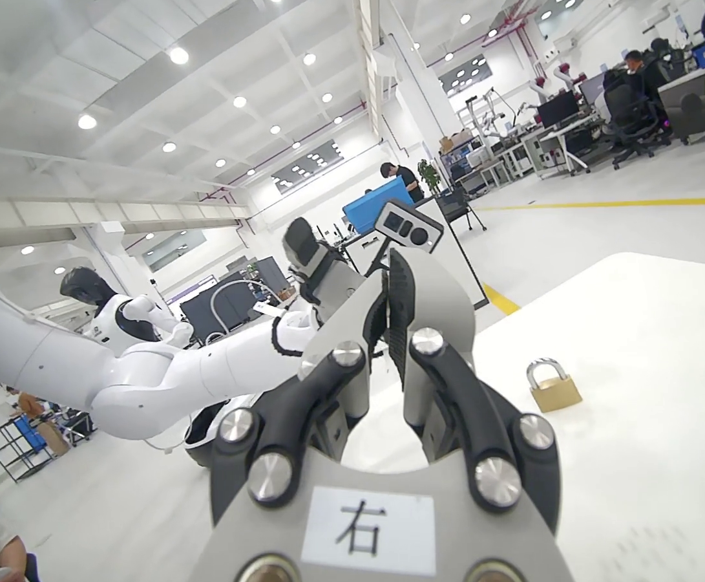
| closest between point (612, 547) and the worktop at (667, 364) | point (612, 547) |
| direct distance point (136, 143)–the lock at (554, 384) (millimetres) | 5444 |
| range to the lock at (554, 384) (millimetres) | 311 |
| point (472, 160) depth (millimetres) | 5580 |
